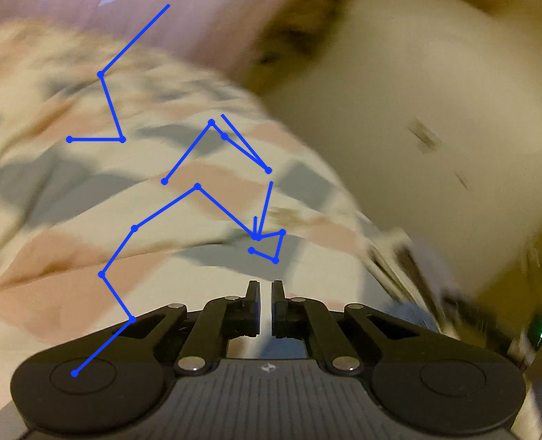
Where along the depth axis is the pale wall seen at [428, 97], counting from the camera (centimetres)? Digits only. 124.8
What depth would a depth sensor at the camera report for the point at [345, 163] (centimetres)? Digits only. 164.7
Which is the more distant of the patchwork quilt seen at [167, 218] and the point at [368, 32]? point at [368, 32]
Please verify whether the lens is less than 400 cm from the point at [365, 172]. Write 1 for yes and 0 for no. 1
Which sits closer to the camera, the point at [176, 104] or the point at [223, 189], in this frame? point at [223, 189]
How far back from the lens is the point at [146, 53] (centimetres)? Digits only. 76.8
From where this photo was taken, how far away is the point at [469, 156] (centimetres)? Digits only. 113.2
